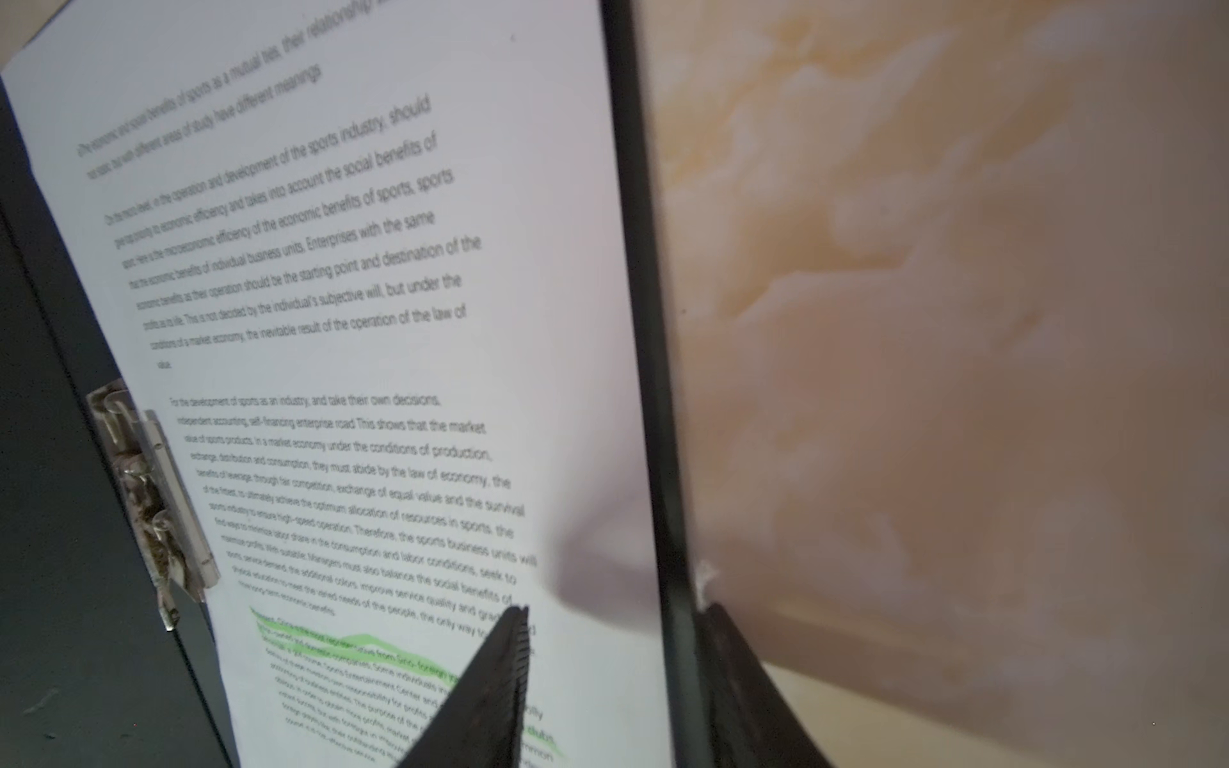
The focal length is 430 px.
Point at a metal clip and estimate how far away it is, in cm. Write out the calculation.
Position in the image: (176, 555)
Opposite edges: (117, 380), (190, 596)
Span in the image = sqrt((190 - 117)**2 + (596 - 380)**2) = 228 px
Physical span ~ 8.5 cm
Distance from the camera = focal length * physical span / span in the image = 430 * 8.5 / 228 = 16.0 cm
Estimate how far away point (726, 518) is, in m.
0.08
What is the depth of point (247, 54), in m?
0.09
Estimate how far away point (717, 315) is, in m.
0.07
